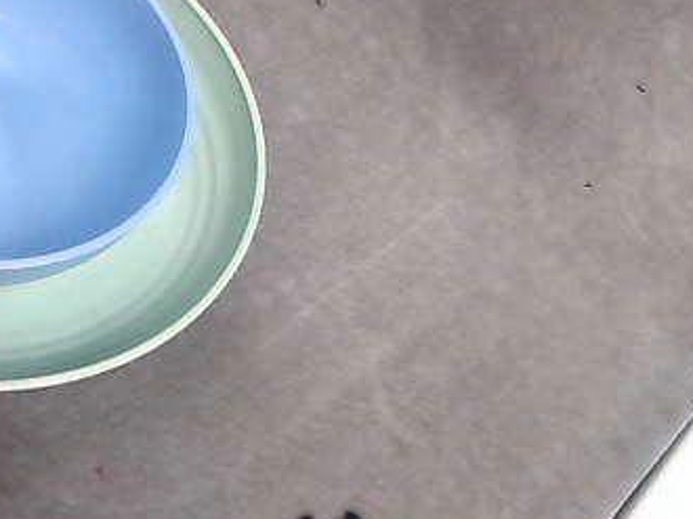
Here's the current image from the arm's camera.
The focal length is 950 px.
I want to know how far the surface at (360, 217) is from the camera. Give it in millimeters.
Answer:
405 mm
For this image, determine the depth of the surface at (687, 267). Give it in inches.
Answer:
18.4 in
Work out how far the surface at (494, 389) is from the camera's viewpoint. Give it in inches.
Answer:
15.5 in
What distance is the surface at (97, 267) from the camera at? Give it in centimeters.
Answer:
32.9 cm
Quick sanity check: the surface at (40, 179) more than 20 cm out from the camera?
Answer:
Yes
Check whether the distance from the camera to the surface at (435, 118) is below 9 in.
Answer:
No
